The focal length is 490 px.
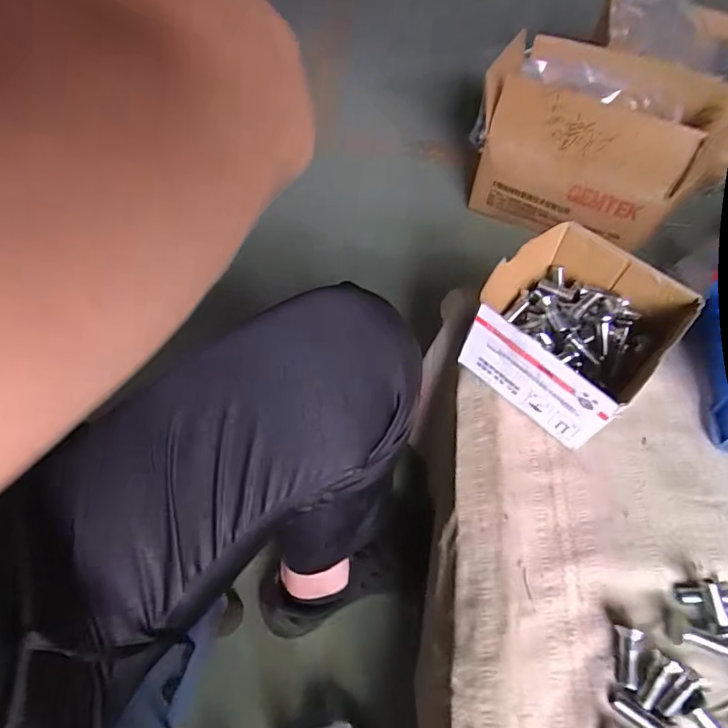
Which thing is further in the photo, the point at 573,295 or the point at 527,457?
the point at 573,295

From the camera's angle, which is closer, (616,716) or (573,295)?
(616,716)

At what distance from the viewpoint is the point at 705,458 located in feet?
1.353

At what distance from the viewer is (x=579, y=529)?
1.232ft

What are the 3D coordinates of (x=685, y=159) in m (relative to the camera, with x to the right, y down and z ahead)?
(0.532, -0.338, 0.807)

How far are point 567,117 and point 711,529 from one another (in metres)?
0.753

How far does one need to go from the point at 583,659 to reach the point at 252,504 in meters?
0.247

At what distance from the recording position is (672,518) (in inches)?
15.01

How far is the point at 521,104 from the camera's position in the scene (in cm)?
89.2

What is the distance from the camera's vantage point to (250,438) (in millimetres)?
325

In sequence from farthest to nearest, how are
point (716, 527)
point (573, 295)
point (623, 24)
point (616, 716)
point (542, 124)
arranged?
point (623, 24) > point (542, 124) > point (573, 295) > point (716, 527) > point (616, 716)

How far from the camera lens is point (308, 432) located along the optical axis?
12.76 inches

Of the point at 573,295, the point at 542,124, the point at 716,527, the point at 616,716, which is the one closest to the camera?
the point at 616,716

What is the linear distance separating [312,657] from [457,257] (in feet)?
2.679

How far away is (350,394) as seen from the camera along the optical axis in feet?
1.065

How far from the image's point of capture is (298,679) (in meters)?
0.571

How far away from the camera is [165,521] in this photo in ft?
1.100

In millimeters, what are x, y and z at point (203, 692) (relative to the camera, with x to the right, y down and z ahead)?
(-184, 378, 560)

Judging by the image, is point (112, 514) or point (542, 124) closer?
point (112, 514)

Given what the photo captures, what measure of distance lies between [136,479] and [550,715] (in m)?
0.311

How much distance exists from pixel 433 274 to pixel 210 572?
34.43 inches

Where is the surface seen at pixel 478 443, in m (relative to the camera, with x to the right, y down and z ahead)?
(0.098, 0.068, 0.417)
